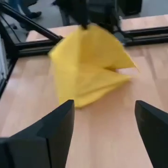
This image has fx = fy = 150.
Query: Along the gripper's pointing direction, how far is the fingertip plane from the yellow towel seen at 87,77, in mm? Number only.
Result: 276
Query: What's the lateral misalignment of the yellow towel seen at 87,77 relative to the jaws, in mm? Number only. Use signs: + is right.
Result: -14
